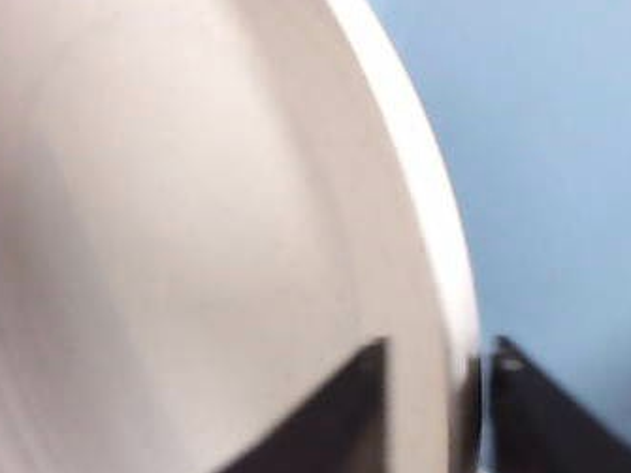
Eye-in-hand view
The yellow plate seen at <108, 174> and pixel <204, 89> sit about 41 mm from each other.
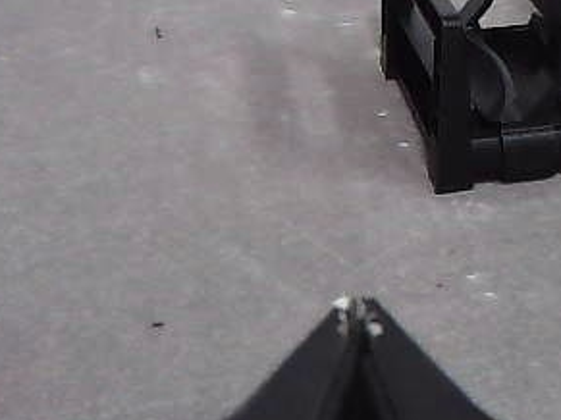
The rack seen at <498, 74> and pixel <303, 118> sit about 95 mm from each other.
